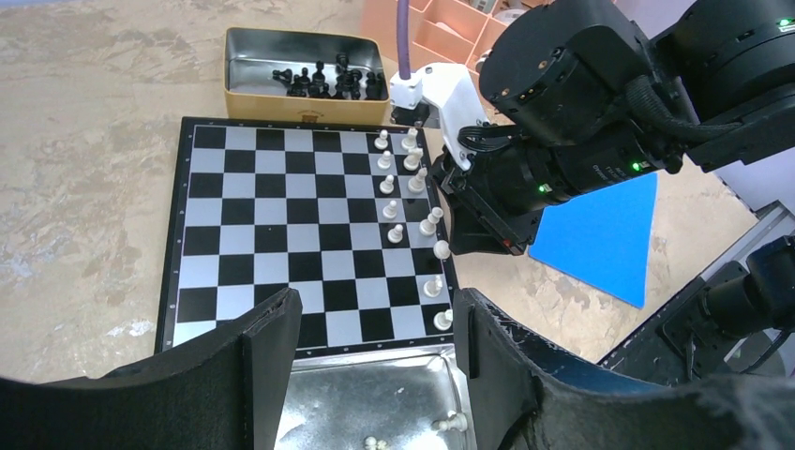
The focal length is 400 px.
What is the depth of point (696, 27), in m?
0.203
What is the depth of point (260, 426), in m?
0.103
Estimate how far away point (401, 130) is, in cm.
51.3
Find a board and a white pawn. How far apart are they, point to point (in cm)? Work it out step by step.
Board: pixel (279, 225), depth ≈ 40.9 cm
White pawn: pixel (387, 185), depth ≈ 45.8 cm
Gap across the image ≈ 11.7 cm
Depth gap = 45.8 − 40.9 = 4.9 cm
Total distance = √(gap across the image² + depth gap²) = √(11.7² + 4.9²) = 12.7 cm
